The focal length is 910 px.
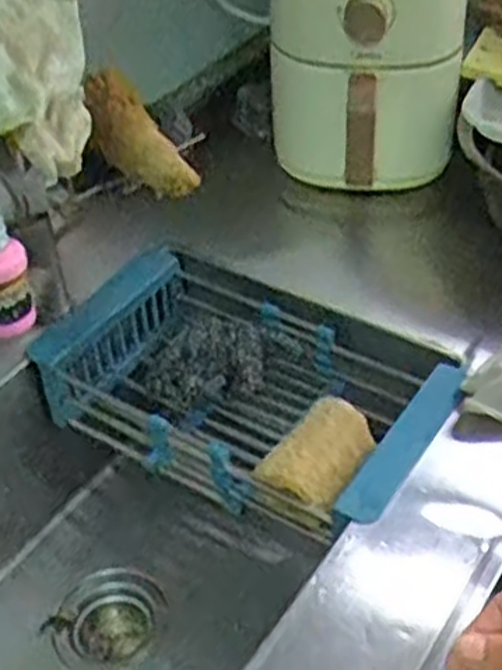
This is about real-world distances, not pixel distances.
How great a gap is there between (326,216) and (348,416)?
0.35 meters

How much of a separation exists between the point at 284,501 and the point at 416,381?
7.82 inches

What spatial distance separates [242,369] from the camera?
912mm

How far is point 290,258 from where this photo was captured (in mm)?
1121

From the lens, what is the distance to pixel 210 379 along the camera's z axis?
90.3cm

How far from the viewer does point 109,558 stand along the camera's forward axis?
3.272 ft

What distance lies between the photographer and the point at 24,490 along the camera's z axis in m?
0.92

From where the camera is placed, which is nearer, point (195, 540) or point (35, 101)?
point (35, 101)

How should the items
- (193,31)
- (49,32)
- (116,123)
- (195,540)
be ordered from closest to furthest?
(49,32) → (116,123) → (195,540) → (193,31)

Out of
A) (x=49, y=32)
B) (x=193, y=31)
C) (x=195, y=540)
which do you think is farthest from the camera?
(x=193, y=31)

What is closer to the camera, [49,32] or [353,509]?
[49,32]

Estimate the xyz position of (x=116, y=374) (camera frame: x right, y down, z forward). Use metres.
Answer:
(-0.141, 0.042, 0.973)

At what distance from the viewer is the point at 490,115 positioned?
962mm

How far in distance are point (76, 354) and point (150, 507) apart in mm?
190

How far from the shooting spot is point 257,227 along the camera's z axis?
3.681 feet

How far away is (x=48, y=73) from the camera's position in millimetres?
626

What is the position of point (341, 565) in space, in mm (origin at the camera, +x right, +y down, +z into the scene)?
(70, 177, 691)

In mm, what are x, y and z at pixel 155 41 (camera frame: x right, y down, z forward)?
(-112, -350, 1103)

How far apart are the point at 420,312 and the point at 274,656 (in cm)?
54.3

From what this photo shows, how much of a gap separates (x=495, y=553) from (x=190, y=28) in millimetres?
711

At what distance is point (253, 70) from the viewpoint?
1.09 meters

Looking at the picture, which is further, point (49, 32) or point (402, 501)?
point (402, 501)

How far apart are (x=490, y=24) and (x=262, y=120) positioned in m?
0.29
